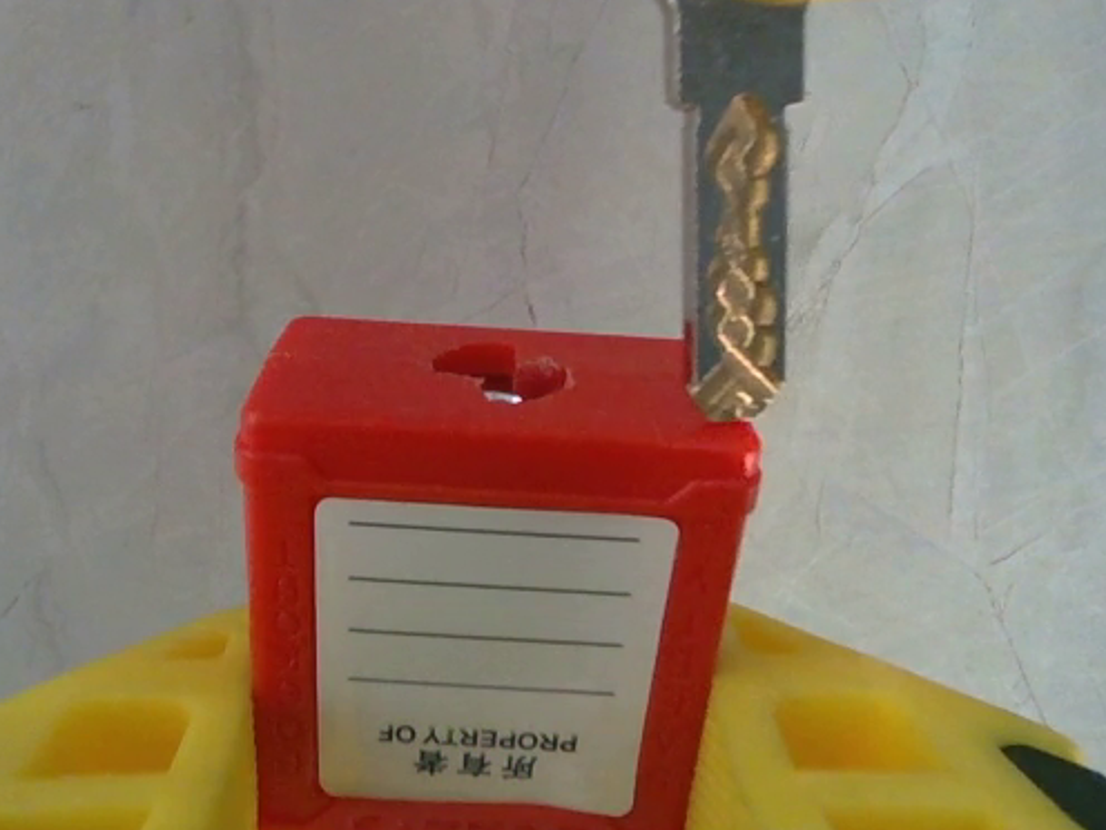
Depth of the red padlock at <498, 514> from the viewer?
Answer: 6.3 centimeters
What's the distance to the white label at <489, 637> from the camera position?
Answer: 6.6 centimeters
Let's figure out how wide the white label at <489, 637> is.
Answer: 2.6 centimeters
